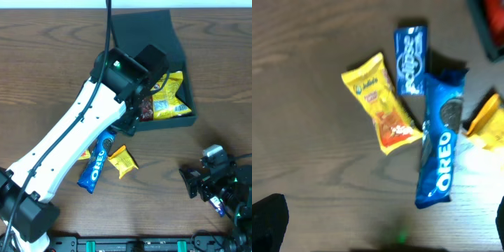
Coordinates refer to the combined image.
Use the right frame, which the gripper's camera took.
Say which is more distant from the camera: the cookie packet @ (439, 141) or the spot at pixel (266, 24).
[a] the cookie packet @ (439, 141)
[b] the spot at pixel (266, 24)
b
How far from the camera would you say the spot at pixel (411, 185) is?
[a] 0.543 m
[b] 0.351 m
b
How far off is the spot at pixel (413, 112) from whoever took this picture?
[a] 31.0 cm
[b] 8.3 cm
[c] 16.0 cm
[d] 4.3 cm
a
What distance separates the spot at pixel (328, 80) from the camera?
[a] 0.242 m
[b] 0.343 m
b
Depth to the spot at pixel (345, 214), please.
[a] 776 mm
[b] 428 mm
b
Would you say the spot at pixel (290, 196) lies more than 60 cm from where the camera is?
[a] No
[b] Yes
a
